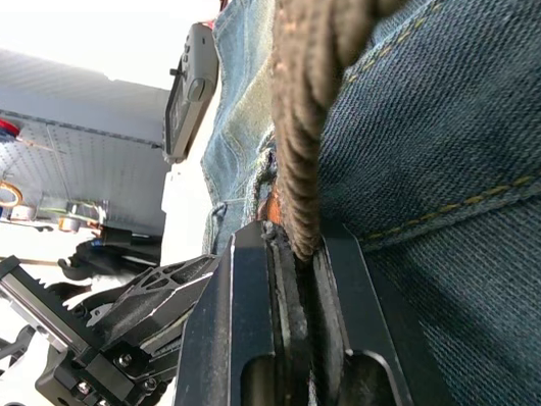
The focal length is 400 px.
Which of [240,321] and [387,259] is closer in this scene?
[240,321]

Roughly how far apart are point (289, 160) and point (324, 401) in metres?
0.04

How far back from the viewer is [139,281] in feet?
0.54

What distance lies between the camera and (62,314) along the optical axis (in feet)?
0.49

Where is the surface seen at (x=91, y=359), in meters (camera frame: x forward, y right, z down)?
(0.147, -0.068, 0.059)

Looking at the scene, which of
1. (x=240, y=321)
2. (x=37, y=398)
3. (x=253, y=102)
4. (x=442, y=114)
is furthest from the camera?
(x=253, y=102)

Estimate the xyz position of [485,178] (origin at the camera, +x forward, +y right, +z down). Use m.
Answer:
(0.077, 0.042, -0.005)

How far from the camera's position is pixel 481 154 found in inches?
3.04

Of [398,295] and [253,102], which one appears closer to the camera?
[398,295]

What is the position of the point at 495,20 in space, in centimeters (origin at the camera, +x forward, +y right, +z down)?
(7.7, 4.4, -3.5)

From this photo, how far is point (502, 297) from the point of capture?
7.3 centimetres

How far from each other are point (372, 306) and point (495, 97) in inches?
1.87

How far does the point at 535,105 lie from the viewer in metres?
0.07

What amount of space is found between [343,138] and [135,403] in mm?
127

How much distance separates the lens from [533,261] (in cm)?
7.0

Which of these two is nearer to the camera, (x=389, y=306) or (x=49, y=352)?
(x=389, y=306)

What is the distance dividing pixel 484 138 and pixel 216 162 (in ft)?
0.65

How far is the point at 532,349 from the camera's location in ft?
0.23

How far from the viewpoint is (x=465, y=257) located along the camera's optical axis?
8.0 centimetres

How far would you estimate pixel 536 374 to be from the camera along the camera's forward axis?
0.221ft

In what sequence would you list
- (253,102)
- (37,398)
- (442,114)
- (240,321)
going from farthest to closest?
(253,102), (37,398), (442,114), (240,321)

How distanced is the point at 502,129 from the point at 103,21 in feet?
2.74
